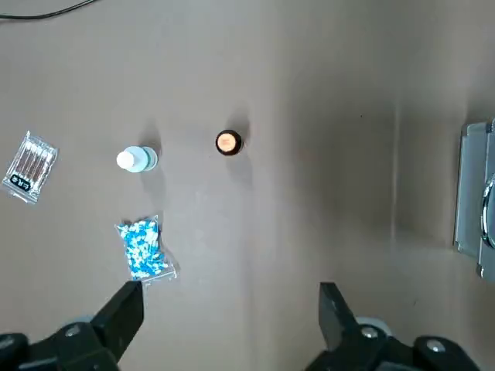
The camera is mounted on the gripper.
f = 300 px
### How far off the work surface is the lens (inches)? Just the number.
23.0

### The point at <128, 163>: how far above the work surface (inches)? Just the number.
3.6

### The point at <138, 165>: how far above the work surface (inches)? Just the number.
2.9

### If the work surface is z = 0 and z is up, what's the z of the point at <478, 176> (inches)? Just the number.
2.2

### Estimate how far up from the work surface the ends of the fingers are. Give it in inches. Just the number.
17.2

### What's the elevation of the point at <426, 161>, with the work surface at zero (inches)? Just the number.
0.0

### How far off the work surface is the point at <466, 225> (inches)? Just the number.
1.3

